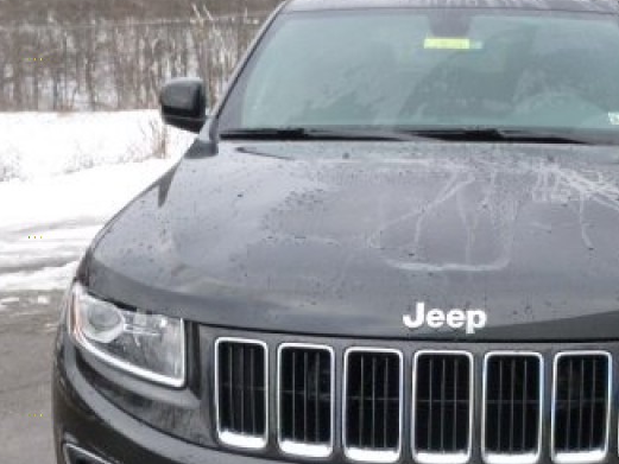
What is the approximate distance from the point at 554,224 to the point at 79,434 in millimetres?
1242

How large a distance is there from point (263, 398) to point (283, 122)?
1.54m

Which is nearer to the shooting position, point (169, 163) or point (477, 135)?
point (477, 135)

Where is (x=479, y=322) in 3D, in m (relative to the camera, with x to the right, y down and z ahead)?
(0.36, 0.19, 1.87)

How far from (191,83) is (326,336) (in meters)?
2.23

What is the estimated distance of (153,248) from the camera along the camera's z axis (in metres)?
2.28

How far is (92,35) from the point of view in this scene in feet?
123

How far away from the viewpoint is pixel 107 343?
2.20 metres

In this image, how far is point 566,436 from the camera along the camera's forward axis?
186 centimetres

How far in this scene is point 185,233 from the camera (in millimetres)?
2330

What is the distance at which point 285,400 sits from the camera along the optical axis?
76.4 inches

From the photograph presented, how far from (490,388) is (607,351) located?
26 cm

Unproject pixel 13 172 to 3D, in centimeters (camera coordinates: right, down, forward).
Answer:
(-397, -79, 1279)

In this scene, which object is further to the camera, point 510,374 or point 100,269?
point 100,269

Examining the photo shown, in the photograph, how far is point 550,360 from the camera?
1.85m

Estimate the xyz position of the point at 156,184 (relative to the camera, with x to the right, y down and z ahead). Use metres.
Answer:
(-0.48, -0.15, 2.92)

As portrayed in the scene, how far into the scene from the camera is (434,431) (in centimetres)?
188

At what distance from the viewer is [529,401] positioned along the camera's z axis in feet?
6.10

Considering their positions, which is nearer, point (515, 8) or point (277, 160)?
point (277, 160)

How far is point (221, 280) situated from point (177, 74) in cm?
3208

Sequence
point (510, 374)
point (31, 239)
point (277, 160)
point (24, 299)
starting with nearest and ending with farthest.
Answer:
point (510, 374), point (277, 160), point (24, 299), point (31, 239)

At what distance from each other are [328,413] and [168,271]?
1.72 feet

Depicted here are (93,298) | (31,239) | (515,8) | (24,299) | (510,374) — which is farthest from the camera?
(31,239)
